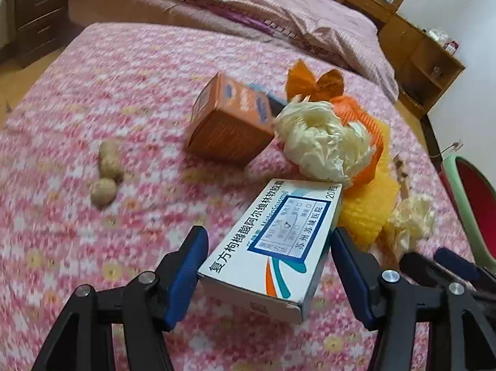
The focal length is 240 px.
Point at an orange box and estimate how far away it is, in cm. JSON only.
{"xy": [232, 121], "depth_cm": 14.7}
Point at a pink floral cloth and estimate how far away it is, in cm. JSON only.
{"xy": [81, 261], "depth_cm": 10.0}
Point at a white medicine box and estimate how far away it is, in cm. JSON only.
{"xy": [275, 241], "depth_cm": 10.5}
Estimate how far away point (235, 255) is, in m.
0.10
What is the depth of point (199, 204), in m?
0.15
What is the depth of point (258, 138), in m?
0.16
